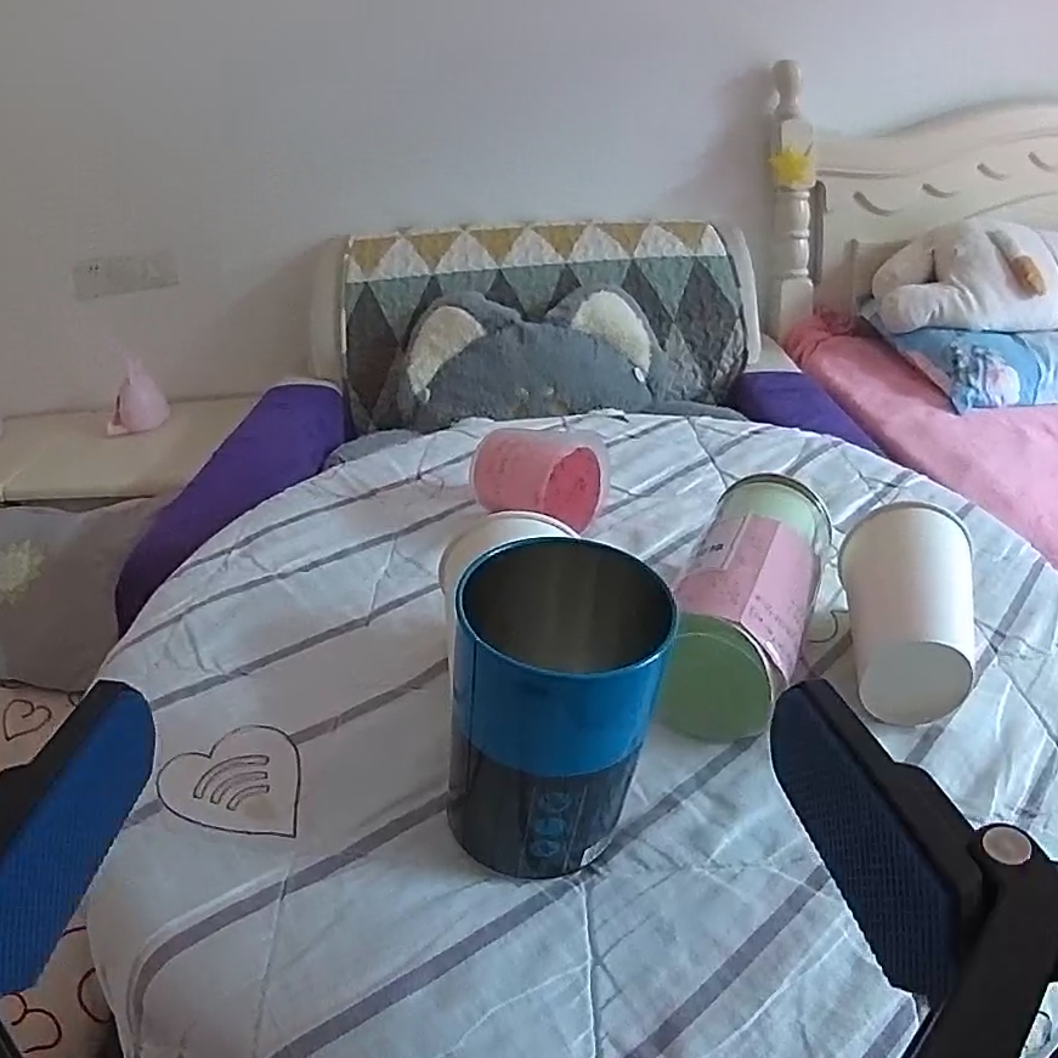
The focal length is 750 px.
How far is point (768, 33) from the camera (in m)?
1.08
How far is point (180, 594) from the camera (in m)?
0.41
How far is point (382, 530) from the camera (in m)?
0.47
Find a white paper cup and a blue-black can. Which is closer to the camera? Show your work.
White paper cup: pixel (909, 555), depth ≈ 28.3 cm
Blue-black can: pixel (565, 627), depth ≈ 23.9 cm
Comparison: 23.9 < 28.3
Closer to the camera: blue-black can
